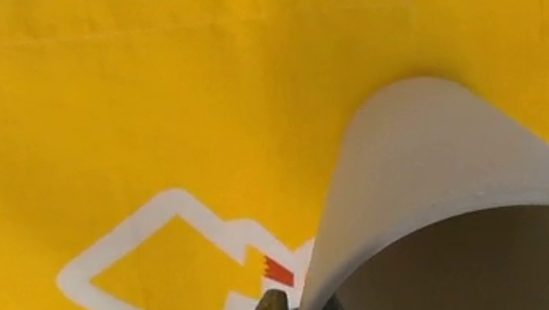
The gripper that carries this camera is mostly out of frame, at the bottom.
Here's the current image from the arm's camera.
1. Sideways, where's the beige cup compared to the fingertips?
0.066 meters right.
2. Quick check: fingertips to the beige cup, along the approach axis, how far?
About 0.017 meters.
